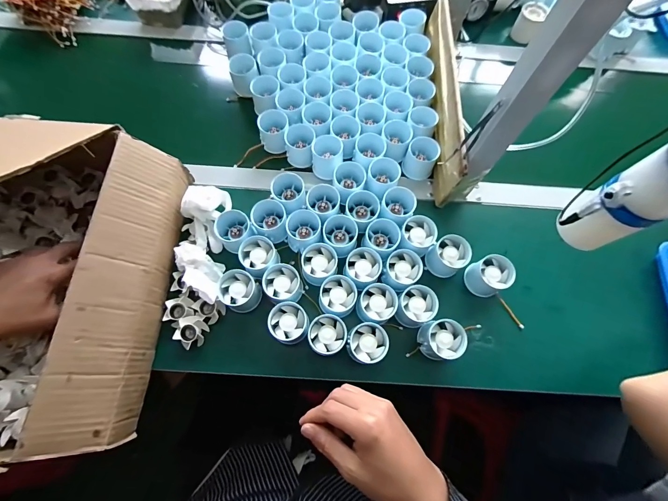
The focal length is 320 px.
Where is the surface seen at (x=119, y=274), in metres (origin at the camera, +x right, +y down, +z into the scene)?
(-0.272, 0.031, 0.404)

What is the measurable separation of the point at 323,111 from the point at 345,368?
442 mm

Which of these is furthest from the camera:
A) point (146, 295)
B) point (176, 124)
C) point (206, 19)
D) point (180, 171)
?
point (176, 124)

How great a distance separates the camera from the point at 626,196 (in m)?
0.280

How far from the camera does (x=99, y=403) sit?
37.3cm

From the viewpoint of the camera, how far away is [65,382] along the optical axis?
350mm

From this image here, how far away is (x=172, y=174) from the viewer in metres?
0.479

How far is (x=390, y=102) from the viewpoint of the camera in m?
0.582

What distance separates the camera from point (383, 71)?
0.592m

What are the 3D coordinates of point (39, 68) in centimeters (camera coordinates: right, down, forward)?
(-66.7, -41.4, 72.2)

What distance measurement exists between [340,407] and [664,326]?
54.1 centimetres

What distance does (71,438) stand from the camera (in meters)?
0.350

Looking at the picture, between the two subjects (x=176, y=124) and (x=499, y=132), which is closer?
(x=499, y=132)

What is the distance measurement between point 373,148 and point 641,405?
0.486m

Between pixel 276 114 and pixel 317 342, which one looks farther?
pixel 276 114

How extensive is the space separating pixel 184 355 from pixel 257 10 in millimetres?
714

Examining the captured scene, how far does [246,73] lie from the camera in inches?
23.19

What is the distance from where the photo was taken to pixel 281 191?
0.525 meters

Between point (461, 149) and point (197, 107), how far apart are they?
0.743 meters

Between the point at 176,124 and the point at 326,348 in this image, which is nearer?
the point at 326,348

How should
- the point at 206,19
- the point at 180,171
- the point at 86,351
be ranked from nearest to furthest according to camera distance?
the point at 86,351 → the point at 180,171 → the point at 206,19

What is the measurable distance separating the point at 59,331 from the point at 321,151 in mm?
435

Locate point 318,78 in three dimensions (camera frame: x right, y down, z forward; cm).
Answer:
(-2.8, -32.0, 58.9)
